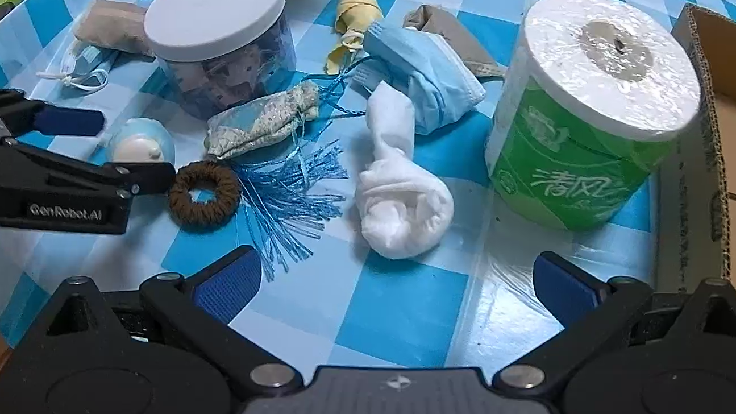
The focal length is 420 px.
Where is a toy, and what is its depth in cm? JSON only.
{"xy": [141, 146], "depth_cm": 20.7}
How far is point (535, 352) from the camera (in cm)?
6.8
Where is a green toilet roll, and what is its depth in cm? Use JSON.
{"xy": [590, 112], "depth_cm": 15.8}
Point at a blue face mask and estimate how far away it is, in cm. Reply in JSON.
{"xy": [431, 83], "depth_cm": 24.7}
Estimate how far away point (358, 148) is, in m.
0.260
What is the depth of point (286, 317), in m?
0.199
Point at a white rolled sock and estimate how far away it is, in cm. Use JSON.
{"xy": [402, 203], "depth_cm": 20.9}
